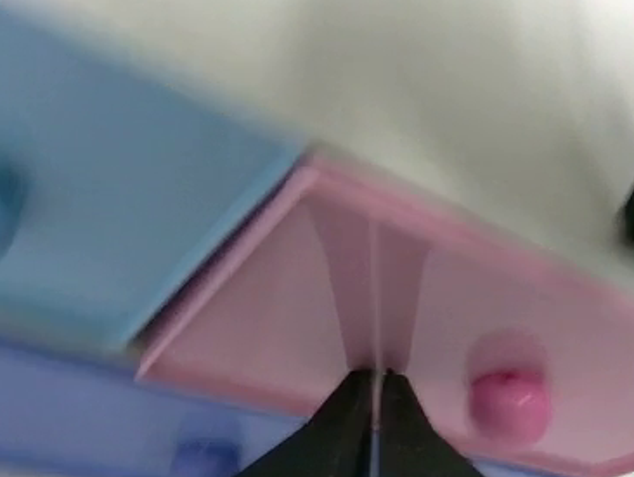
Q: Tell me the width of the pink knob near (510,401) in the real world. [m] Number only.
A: 0.018
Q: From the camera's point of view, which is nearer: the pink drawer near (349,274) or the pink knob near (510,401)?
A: pink drawer
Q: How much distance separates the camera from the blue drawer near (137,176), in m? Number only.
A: 0.095
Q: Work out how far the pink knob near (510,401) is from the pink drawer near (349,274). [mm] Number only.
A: 56
